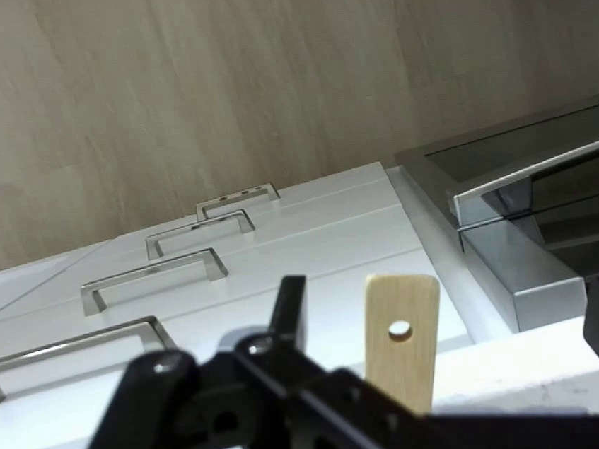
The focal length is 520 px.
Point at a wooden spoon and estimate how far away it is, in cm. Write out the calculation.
Pixel: (402, 313)
Edge pixels: (364, 341), (436, 344)
Size in the image = sqrt((436 - 364)^2 + (344 - 341)^2) = 72 px
Physical size: about 2.4 cm
Depth = focal length * physical size / size in the image = 520 * 2.4 / 72 = 17.3 cm
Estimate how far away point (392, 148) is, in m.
1.124
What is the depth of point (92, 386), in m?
0.350
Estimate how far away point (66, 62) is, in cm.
107.8
